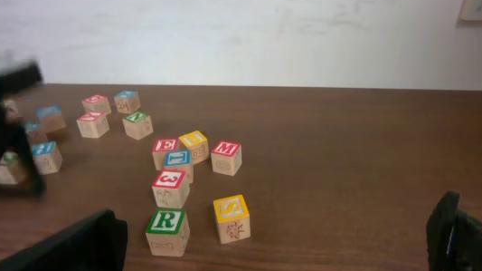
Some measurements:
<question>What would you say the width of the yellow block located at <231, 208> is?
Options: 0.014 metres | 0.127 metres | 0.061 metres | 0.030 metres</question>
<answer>0.030 metres</answer>
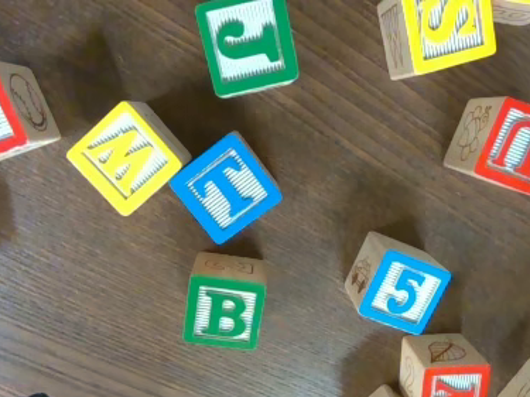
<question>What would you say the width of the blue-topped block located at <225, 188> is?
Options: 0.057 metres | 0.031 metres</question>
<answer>0.031 metres</answer>
